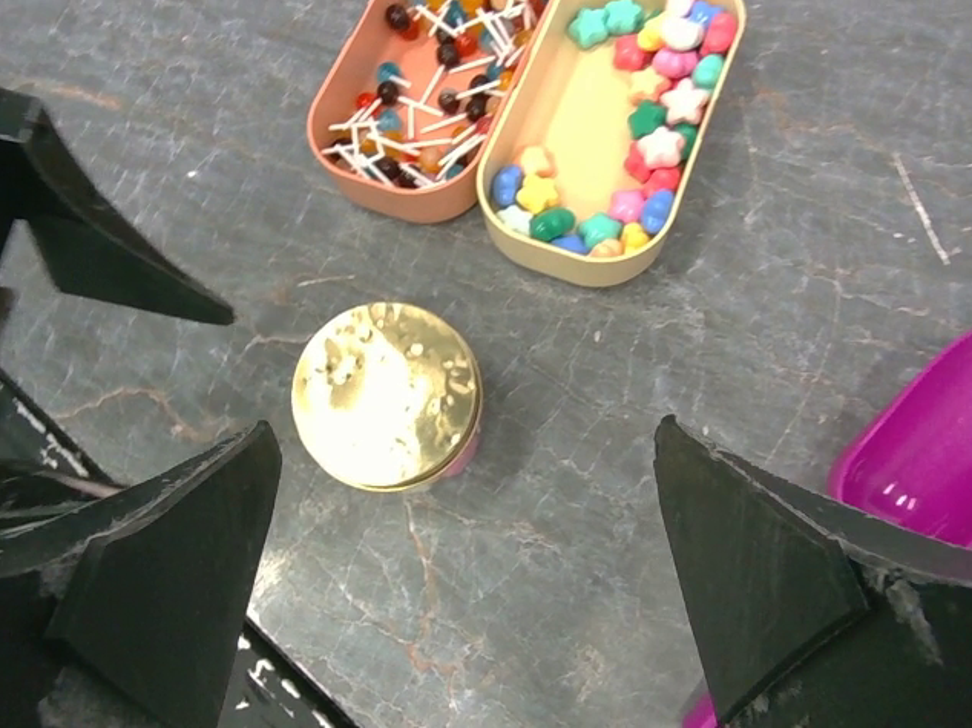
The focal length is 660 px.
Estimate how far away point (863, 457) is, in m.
0.29
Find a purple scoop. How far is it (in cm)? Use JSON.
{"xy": [942, 460], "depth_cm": 29.0}
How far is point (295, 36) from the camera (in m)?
0.43
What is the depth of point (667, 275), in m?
0.36
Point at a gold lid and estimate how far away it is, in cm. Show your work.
Location: (387, 371)
Endpoints: (292, 396), (480, 396)
Size in the image = 480 − 292 = 188 px
Physical size ≈ 8.2 cm
Distance = focal length × physical size / size in the image = 660 × 8.2 / 188 = 28.8 cm
